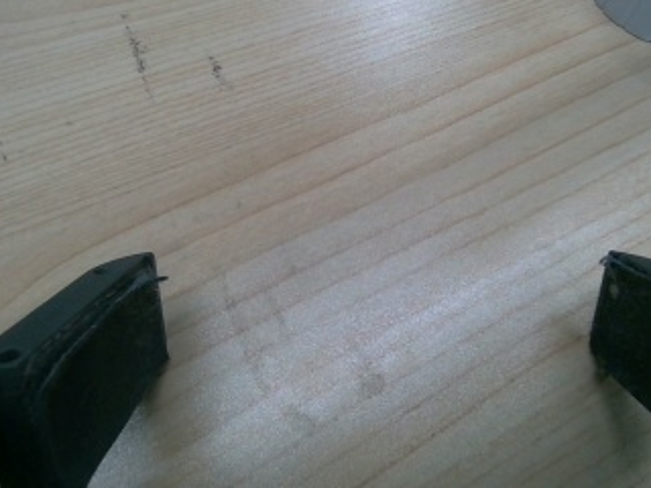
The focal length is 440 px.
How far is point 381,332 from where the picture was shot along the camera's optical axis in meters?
0.097

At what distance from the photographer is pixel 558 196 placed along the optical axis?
0.111 metres

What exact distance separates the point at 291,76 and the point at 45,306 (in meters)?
0.095

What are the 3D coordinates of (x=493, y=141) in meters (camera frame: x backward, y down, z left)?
(-0.120, -0.028, -0.046)

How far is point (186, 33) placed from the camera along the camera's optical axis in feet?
0.465

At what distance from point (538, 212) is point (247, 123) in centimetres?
8.1

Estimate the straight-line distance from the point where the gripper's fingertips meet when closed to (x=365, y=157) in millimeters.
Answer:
31

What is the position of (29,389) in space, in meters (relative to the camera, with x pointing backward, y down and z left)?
(-0.053, 0.017, 0.035)

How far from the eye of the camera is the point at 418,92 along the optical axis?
0.128m

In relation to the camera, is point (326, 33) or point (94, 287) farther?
point (326, 33)

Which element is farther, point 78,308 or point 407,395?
point 407,395

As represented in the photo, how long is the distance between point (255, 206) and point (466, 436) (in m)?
0.071

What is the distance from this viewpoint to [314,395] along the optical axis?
91 millimetres

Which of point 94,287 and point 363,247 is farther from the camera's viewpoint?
point 363,247

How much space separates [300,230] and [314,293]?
0.055 feet

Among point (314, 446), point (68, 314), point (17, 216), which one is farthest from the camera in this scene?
point (17, 216)

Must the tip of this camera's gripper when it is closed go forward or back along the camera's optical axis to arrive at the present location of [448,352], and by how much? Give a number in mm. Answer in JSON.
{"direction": "back", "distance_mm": 19}

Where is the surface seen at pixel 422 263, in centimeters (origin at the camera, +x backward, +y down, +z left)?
(-10.4, 0.5, -2.3)

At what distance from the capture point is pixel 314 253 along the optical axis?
106mm

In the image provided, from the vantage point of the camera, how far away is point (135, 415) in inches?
3.56

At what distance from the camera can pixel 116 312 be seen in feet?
0.227

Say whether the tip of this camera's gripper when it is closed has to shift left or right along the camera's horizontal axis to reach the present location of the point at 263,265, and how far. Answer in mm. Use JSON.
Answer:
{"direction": "left", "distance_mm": 25}

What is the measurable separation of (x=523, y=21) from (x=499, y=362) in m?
0.112

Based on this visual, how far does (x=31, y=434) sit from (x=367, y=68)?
0.120 metres

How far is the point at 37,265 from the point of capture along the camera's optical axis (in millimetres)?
106

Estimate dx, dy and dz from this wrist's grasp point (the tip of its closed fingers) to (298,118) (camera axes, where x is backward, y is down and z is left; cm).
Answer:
(-1.1, -4.3, 1.8)

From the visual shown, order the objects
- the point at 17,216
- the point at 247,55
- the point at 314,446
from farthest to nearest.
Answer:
the point at 247,55 > the point at 17,216 > the point at 314,446
